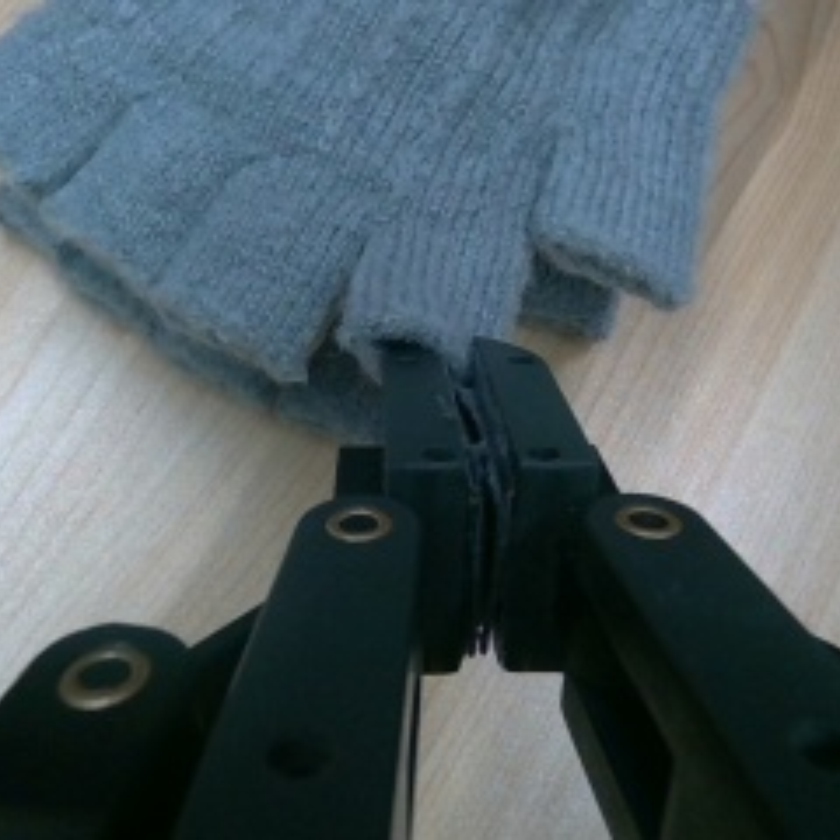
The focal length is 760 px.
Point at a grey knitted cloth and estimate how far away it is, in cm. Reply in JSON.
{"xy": [320, 180], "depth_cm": 13.4}
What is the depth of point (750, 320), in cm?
15.7
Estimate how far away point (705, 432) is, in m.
0.148
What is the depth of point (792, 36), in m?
0.184
